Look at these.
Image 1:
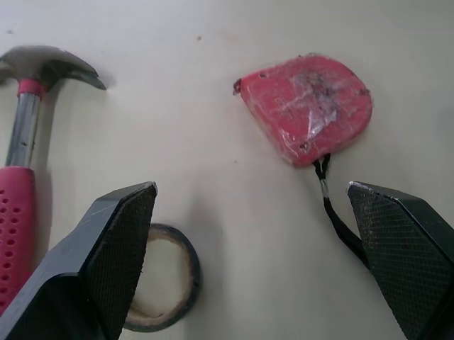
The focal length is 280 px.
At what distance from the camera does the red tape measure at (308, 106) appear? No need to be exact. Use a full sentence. The scene depth at the red tape measure at (308, 106) is 137 millimeters.
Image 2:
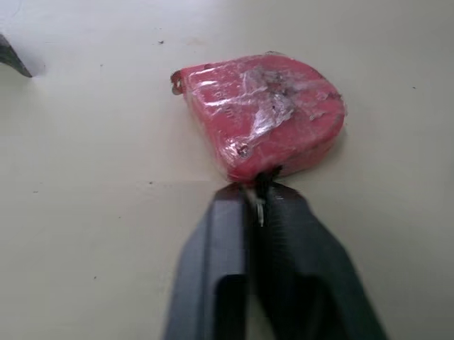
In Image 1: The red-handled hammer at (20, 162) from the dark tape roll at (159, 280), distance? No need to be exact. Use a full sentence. The Euclidean distance from the red-handled hammer at (20, 162) to the dark tape roll at (159, 280) measures 86 millimeters.
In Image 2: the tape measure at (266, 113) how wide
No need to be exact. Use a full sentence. The real-world width of the tape measure at (266, 113) is close to 52 millimeters.
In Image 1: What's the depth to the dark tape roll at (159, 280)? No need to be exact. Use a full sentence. The dark tape roll at (159, 280) is at a depth of 116 millimeters.
